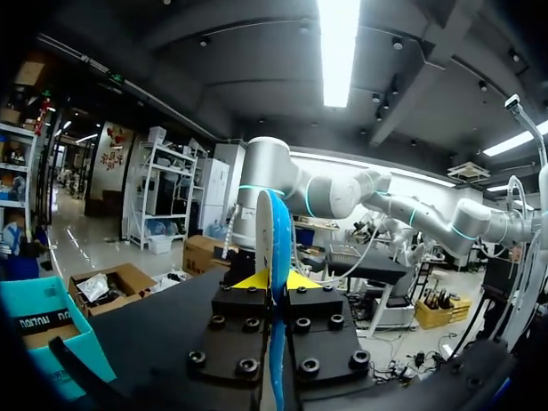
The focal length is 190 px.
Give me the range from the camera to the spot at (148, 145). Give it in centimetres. ~255.5 centimetres
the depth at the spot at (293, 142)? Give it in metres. ~4.685 metres
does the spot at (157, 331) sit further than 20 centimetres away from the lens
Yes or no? Yes
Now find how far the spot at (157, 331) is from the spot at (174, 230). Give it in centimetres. ~329.2 centimetres
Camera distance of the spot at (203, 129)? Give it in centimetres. ~412.3 centimetres
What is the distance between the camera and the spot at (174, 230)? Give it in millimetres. ~3228 millimetres
